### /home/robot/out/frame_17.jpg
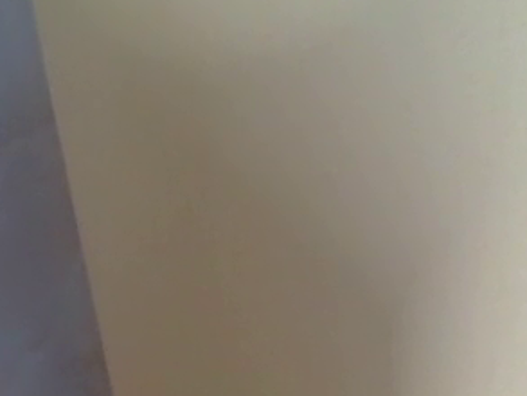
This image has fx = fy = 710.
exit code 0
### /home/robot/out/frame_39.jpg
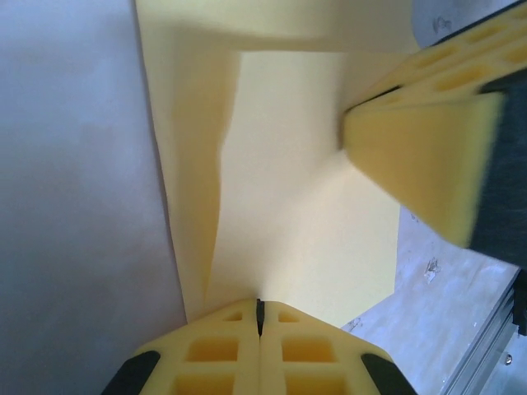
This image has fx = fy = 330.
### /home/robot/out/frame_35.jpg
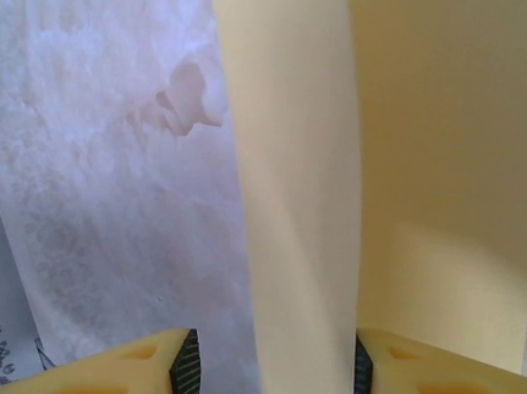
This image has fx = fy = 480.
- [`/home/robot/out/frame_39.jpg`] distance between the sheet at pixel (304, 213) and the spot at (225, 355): 4.7 centimeters
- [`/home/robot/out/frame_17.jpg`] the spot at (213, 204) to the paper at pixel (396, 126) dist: 2.6 centimeters
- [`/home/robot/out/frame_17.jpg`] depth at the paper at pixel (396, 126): 9.2 centimeters
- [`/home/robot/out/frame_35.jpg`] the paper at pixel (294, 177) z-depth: 15.0 centimeters
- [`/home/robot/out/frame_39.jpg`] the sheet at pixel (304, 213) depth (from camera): 10.1 centimeters
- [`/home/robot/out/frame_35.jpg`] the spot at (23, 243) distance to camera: 53.5 centimeters
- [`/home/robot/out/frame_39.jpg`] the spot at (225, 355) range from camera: 7.3 centimeters
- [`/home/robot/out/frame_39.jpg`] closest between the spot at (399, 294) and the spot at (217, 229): the spot at (217, 229)
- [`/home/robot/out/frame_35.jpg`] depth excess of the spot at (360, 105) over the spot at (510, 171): 2.4 centimeters
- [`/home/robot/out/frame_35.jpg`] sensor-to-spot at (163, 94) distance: 19.6 centimeters
